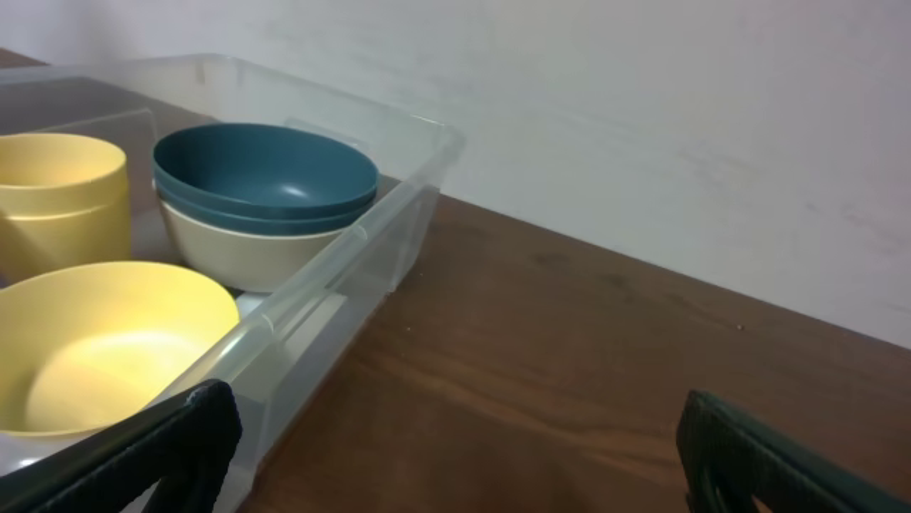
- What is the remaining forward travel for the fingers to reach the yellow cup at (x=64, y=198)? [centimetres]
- about 16.3 centimetres
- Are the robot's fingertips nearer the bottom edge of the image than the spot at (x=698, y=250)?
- yes
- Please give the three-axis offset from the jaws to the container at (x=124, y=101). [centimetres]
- 26.0 centimetres to the left, 3.1 centimetres up and 30.5 centimetres forward
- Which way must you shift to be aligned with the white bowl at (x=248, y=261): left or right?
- left
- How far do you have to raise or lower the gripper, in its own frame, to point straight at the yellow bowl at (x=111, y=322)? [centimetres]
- 7.3 centimetres down
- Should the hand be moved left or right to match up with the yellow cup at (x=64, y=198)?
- left
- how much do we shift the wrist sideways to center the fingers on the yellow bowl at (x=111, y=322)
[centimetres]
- 19.6 centimetres to the left
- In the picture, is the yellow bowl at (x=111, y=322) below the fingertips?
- no
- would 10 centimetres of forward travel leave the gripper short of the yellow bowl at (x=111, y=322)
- yes
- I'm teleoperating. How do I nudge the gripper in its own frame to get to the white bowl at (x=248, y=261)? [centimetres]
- 14.3 centimetres to the left, 6.6 centimetres down and 21.7 centimetres forward
